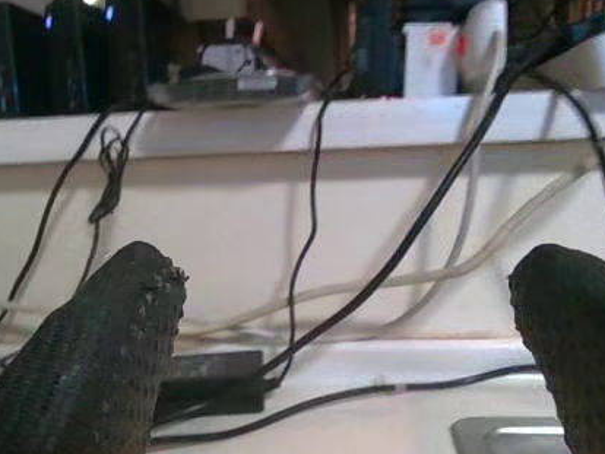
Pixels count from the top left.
How far away from the viewer does the spot at pixel 379,380 sit? A rough figure will do.
Answer: around 50 cm
does the spot at pixel 215,212 exceed 37 cm in distance from the camera
Answer: yes
Pick the nearer of the spot at pixel 263,250 and the spot at pixel 583,37.
Answer: the spot at pixel 583,37
Along the viewing direction, how far away is the spot at pixel 468,167? A rough figure will do.
Answer: around 48 cm
Could you tell me how far apart the spot at pixel 246,161 and the spot at pixel 298,149 really are? A rough figure will do.
Answer: around 6 cm
